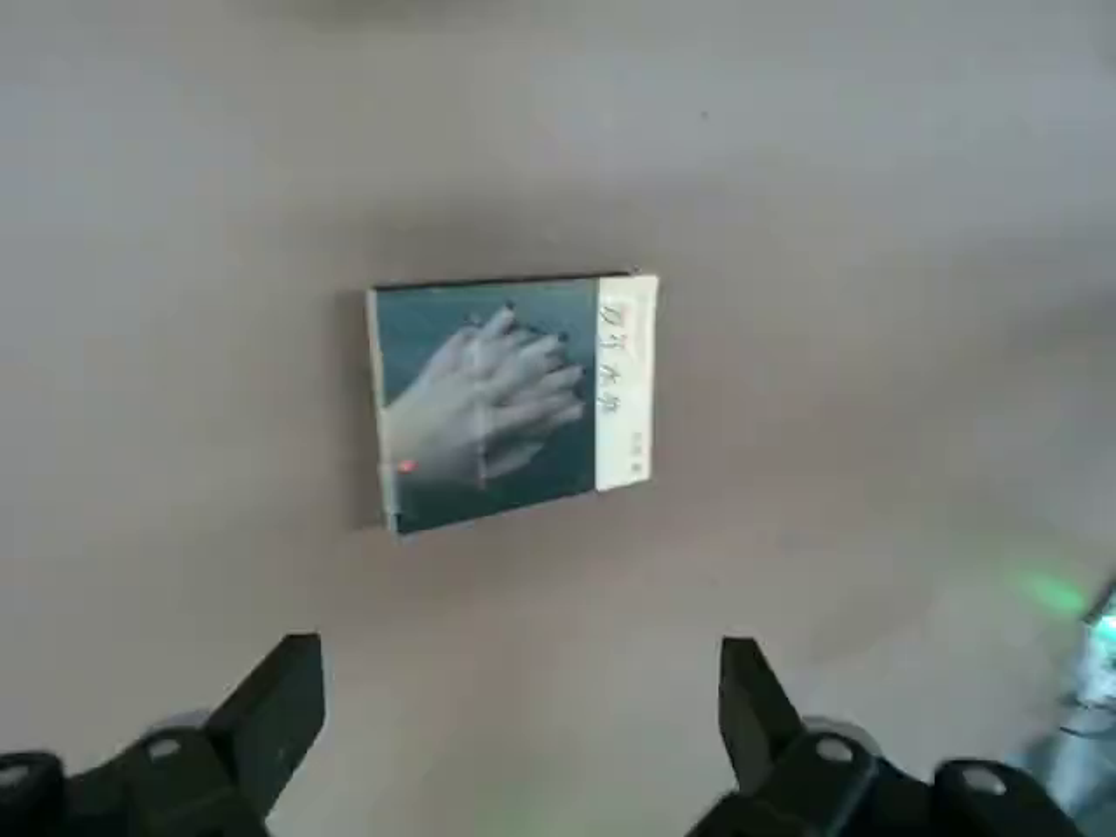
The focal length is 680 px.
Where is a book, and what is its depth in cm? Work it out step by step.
Pixel: (513, 384)
Edges: (511, 279), (528, 505)
Size in pixels = sqrt((528 - 511)**2 + (505 - 279)**2) = 227 px
Physical size ~ 16.3 cm
Depth = focal length * physical size / size in pixels = 680 * 16.3 / 227 = 48.8 cm
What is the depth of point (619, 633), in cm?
60.8
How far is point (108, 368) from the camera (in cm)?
38.3
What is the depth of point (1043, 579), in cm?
89.6
